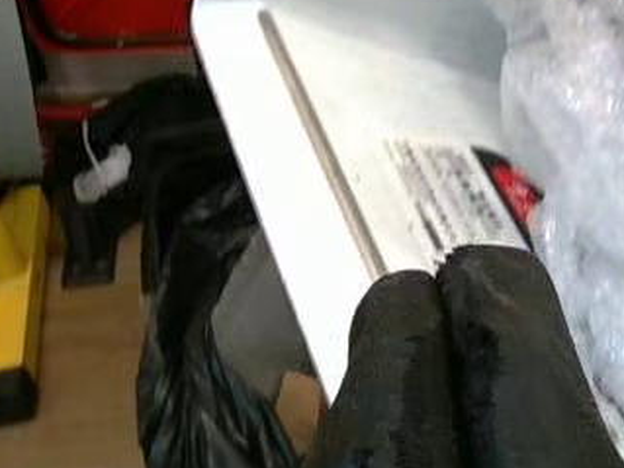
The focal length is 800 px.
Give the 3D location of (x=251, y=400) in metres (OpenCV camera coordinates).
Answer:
(-0.046, 0.132, 0.661)

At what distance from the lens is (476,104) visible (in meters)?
0.273

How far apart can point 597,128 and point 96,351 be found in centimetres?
88.9

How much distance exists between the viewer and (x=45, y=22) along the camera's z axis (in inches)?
40.49

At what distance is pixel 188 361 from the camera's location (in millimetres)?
669

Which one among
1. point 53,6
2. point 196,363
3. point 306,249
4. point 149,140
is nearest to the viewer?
point 306,249

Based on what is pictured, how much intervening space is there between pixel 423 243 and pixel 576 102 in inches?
2.23

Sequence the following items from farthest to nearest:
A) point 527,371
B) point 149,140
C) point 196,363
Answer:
point 149,140 → point 196,363 → point 527,371

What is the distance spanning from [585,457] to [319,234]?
0.146 metres

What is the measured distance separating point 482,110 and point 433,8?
0.130 feet

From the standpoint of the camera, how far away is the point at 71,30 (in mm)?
1039

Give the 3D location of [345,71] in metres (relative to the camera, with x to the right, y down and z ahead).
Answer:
(0.011, -0.053, 0.257)

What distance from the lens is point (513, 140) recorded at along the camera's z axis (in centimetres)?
23.1

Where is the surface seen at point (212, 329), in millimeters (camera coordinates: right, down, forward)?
(-78, 76, 666)

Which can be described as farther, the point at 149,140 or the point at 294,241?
the point at 149,140

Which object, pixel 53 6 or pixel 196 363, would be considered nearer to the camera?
pixel 196 363

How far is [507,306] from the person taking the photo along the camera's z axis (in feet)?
0.260

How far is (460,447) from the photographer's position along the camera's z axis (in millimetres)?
69

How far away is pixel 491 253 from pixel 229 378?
0.591 meters

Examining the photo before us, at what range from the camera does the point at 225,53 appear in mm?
243

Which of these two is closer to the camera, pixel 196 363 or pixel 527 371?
pixel 527 371

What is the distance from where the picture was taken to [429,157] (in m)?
0.256

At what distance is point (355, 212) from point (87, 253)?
91.4 centimetres
